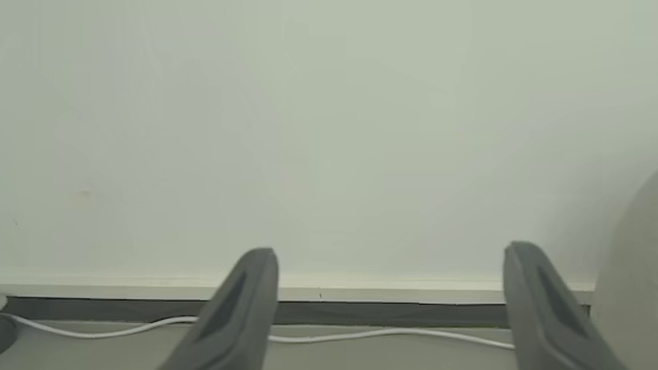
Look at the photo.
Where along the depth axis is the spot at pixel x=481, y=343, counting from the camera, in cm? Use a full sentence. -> The camera sees the spot at pixel x=481, y=343 at a depth of 68.4 cm.
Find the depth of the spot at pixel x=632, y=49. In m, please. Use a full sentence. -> The spot at pixel x=632, y=49 is at a depth of 0.490 m.
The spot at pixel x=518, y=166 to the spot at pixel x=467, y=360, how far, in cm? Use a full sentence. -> The estimated distance from the spot at pixel x=467, y=360 to the spot at pixel x=518, y=166 is 25.2 cm.
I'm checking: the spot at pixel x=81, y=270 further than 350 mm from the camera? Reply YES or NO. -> YES
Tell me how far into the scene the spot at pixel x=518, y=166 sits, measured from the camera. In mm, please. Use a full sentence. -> In camera coordinates, the spot at pixel x=518, y=166 has a depth of 580 mm.
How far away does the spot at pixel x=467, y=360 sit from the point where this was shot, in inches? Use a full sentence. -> The spot at pixel x=467, y=360 appears at a camera distance of 26.2 in.
